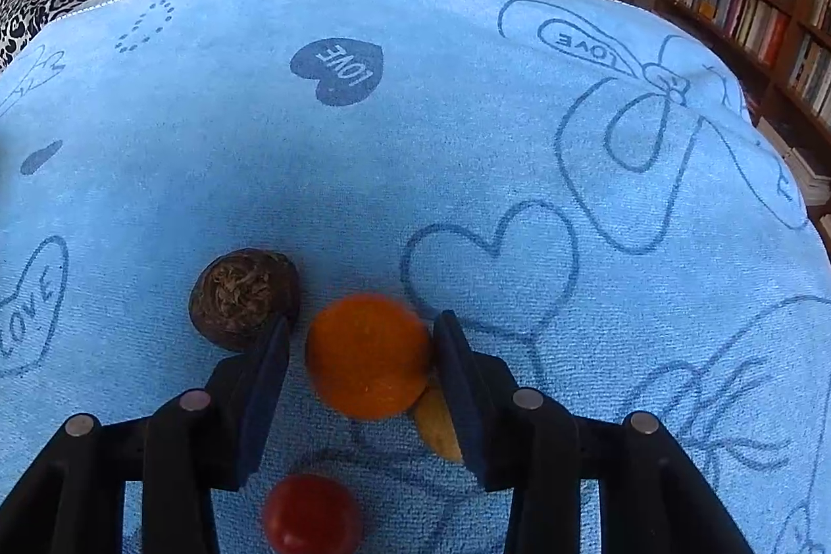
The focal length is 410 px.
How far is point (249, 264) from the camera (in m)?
0.14
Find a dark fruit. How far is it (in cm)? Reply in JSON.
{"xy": [249, 285], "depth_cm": 13.2}
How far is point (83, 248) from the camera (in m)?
0.17
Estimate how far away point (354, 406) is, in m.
0.11
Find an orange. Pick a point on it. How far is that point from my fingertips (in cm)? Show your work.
Where the fingertips would meet: pixel (363, 330), depth ≈ 12.9 cm
Orange: pixel (365, 344), depth ≈ 10.8 cm
Forward = object depth - fingertip depth = 10.8 - 12.9 = -2.1 cm
Right of the fingertips ≈ 0.0 cm
Down from the fingertips ≈ -0.2 cm
Distance = sqrt(forward^2 + right^2 + down^2) = sqrt((-2.1)^2 + 0.0^2 + (-0.2)^2) = 2.1 cm
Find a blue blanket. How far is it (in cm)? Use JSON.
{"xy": [548, 166], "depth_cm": 18.3}
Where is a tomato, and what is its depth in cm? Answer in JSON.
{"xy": [310, 516], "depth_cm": 8.2}
